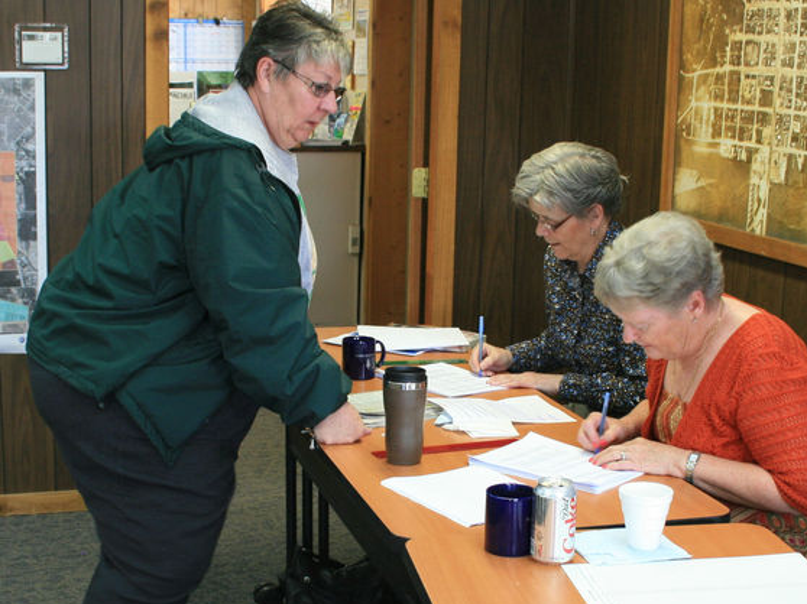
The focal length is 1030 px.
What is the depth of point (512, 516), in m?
1.550
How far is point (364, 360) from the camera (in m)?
2.600
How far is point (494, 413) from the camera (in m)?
2.342
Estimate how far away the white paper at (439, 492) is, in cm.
183.3
